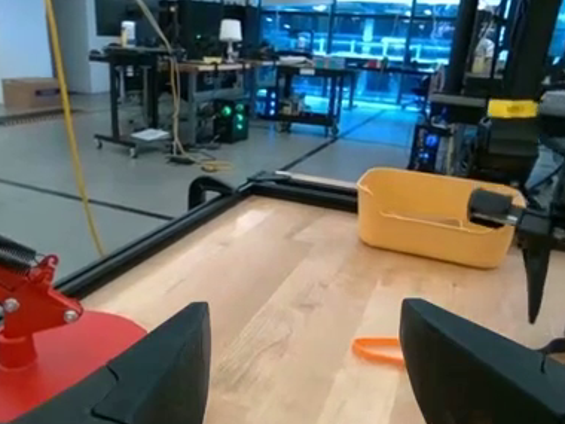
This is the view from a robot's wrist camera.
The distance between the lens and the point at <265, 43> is 5.0 m.
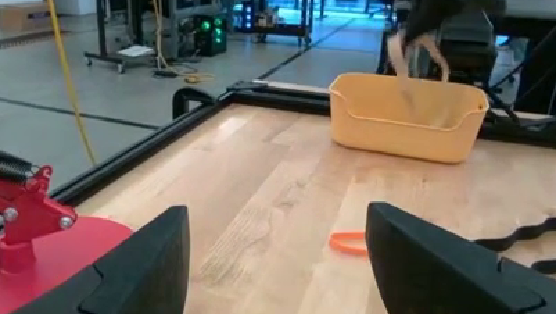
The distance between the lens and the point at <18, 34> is 5.4 m.
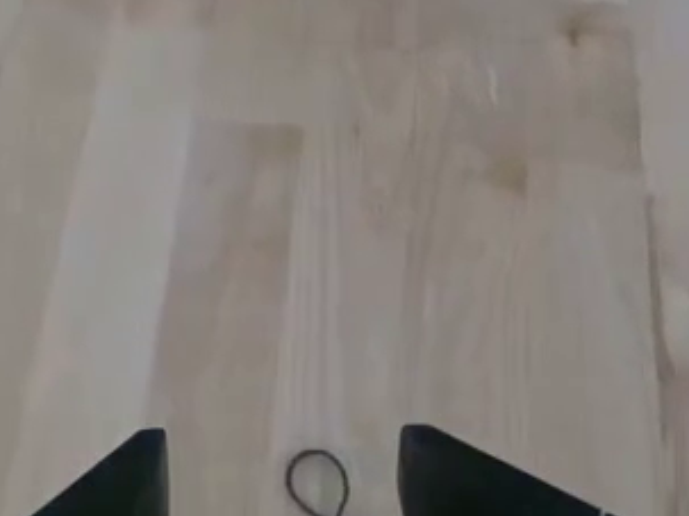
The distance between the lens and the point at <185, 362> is 0.3 m.
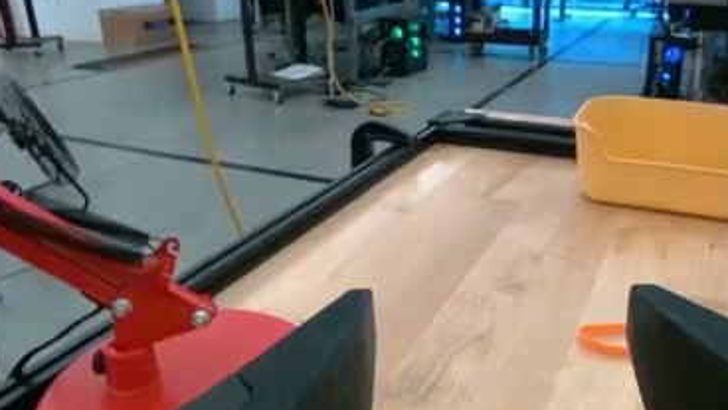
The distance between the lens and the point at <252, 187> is 3.1 m.
